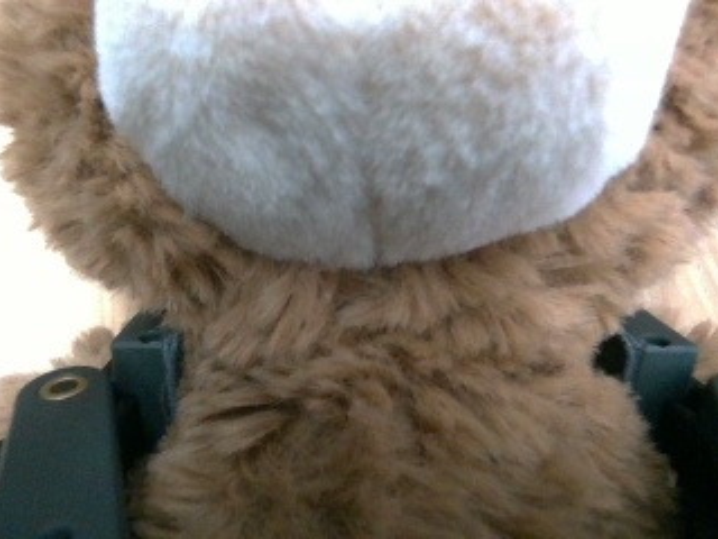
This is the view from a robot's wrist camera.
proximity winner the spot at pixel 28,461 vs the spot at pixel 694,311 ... The spot at pixel 28,461
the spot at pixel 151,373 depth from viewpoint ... 7.1 cm
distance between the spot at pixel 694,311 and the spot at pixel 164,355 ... 25.2 cm
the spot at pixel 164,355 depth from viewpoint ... 7.0 cm
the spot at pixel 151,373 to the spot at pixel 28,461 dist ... 2.0 cm
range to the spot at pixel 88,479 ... 5.2 cm
